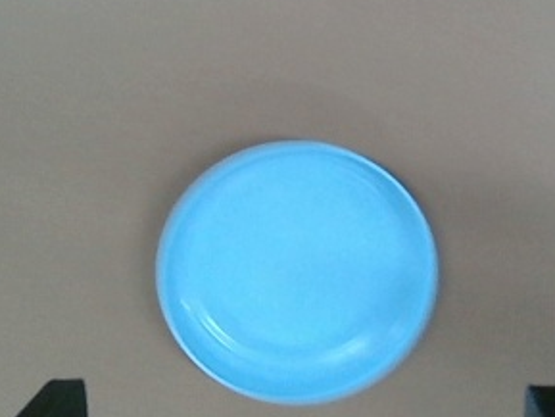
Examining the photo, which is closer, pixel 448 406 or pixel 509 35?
pixel 509 35

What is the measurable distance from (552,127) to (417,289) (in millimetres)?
156

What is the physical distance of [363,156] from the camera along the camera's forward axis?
1.766ft

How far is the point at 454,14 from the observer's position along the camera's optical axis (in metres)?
0.508

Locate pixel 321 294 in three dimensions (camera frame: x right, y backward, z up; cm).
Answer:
(3.4, -56.7, -6.4)

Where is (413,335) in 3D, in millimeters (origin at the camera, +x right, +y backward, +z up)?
(102, -558, -93)

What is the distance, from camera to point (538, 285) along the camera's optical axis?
1.856 ft

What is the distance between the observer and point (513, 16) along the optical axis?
1.662 feet

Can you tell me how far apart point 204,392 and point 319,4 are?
30.8 centimetres

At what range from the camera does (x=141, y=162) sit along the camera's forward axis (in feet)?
1.794

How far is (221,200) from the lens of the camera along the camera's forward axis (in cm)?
54.5

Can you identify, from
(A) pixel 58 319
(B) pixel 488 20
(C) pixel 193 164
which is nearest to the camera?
(B) pixel 488 20

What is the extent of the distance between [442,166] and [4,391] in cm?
37.1

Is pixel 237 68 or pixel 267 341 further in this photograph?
pixel 267 341

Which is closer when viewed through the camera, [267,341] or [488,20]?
[488,20]

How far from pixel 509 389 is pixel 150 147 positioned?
0.336 metres

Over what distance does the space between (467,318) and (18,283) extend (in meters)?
0.337

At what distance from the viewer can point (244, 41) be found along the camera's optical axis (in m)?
0.519

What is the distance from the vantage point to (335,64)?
0.521 meters

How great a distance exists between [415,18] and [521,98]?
0.099 meters

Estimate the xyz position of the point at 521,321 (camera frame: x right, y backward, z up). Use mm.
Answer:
(191, -575, -88)

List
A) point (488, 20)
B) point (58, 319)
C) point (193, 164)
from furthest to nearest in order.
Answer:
point (58, 319) > point (193, 164) > point (488, 20)

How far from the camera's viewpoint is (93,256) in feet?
1.867
